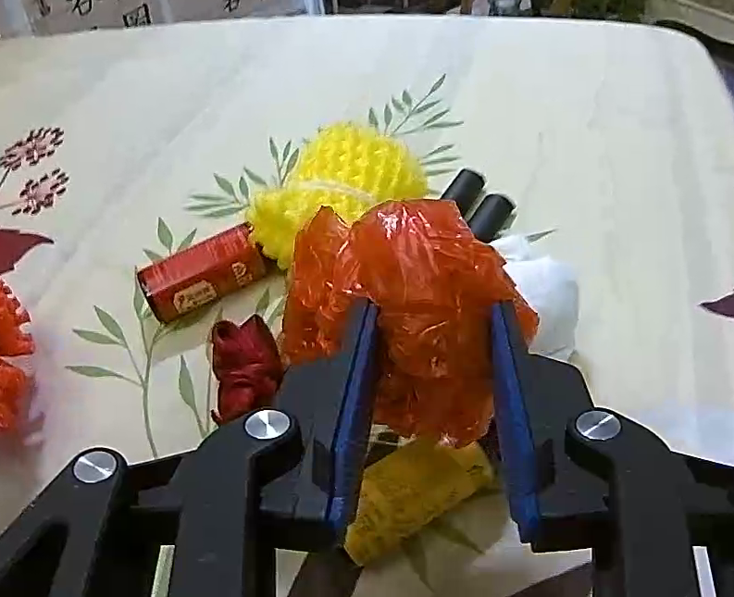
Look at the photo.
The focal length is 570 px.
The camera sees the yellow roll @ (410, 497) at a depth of 15 cm.
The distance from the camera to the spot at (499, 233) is 24 cm.
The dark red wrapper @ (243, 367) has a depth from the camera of 19 cm.
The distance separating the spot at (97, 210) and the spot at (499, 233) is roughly 21 cm.
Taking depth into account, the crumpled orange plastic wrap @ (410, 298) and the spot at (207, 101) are 29 cm apart.
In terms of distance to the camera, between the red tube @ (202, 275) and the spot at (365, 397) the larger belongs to the red tube @ (202, 275).
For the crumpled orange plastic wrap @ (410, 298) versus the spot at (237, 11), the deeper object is the spot at (237, 11).
